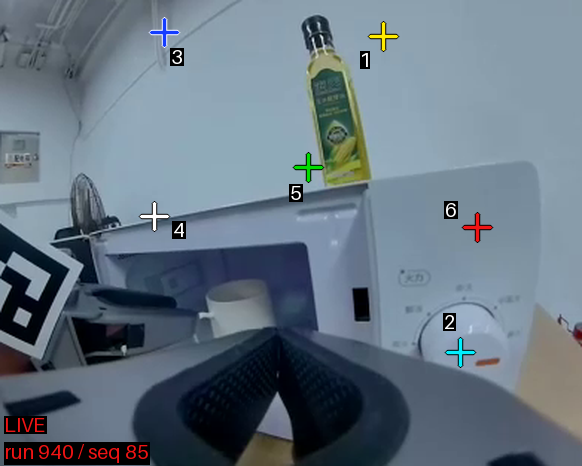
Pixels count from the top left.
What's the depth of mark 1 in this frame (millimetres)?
618 millimetres.
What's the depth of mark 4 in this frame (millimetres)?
1292 millimetres.
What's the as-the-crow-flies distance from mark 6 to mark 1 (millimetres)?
928 millimetres.
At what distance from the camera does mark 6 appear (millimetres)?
80 millimetres.
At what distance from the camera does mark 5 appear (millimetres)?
837 millimetres.
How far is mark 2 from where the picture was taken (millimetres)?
77 millimetres.
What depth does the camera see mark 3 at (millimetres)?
1050 millimetres.
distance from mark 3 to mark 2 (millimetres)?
1930 millimetres.
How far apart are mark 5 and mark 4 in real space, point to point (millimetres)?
1055 millimetres.
